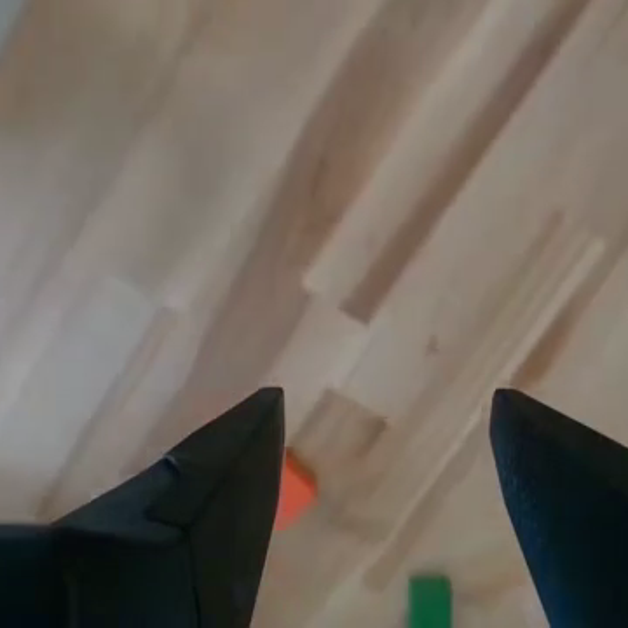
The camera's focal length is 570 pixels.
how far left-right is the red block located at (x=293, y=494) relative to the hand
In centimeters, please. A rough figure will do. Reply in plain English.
Looks like 4 centimeters left.
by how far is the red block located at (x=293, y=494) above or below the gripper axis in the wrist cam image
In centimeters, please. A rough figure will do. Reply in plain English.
Target offset 14 centimeters down.
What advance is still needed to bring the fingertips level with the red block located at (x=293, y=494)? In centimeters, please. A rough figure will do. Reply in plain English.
About 16 centimeters, forward only.
